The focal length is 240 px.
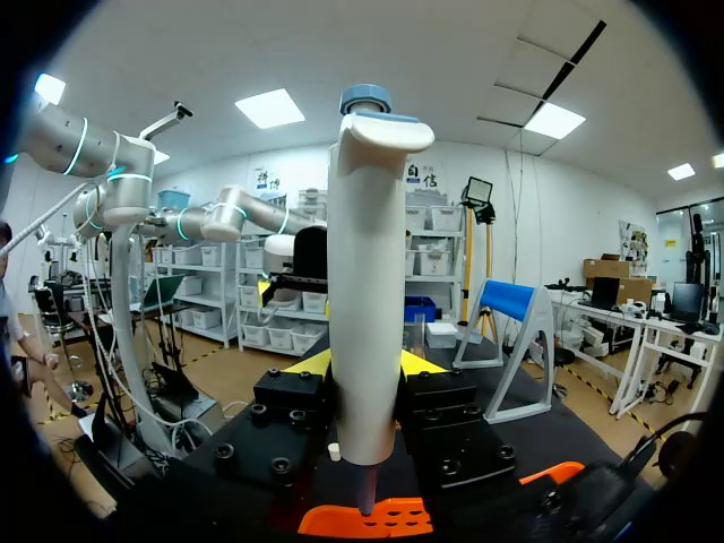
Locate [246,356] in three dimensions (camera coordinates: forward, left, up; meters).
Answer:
(2.228, 1.317, -1.003)

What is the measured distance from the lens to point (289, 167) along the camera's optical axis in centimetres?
287.6

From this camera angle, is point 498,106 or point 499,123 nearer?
point 498,106

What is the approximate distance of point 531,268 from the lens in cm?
250.4

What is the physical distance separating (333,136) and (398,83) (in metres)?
1.264

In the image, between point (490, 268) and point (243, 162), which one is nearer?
point (490, 268)

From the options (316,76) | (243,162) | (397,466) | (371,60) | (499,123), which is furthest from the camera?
(243,162)

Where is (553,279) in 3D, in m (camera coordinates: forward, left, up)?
(2.444, -2.471, -0.200)

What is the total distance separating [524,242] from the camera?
251.7cm

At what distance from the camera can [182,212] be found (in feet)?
2.265

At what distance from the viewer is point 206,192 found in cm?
304.6

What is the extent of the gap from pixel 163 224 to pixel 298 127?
7.558 ft

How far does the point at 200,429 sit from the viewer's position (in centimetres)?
69.6

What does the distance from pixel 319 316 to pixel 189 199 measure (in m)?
2.928

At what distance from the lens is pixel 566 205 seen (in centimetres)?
240.8

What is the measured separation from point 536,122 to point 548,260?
1732mm

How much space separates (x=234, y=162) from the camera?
9.808 ft

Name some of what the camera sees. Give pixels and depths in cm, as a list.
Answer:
- wall (532, 225): 249.9 cm
